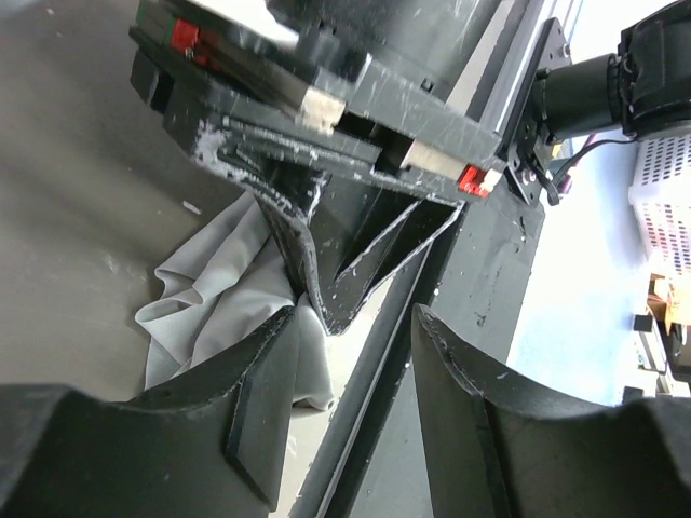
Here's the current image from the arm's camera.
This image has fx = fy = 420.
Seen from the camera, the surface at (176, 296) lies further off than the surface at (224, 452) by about 9cm.
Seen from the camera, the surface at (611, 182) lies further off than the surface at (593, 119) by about 24cm.
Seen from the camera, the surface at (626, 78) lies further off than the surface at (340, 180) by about 19cm.
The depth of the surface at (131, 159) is 14cm.
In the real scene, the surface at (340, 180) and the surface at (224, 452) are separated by 8cm, point to point.
